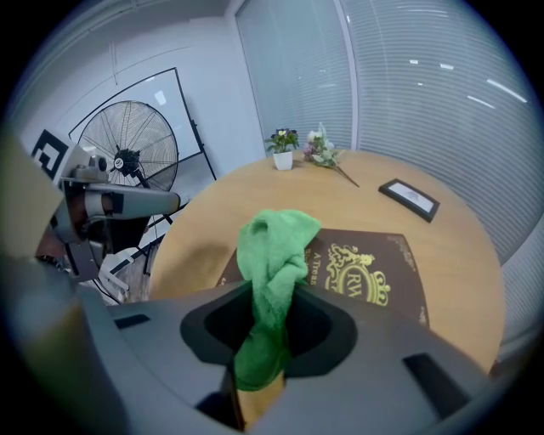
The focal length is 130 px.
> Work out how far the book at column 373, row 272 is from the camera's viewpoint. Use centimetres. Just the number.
10.7
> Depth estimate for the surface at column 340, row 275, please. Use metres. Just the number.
0.114
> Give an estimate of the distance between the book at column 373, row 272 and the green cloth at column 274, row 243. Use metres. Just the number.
0.109
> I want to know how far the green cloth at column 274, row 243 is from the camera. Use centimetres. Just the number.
9.9
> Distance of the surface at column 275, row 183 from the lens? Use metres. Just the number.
0.390
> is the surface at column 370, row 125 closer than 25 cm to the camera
No.
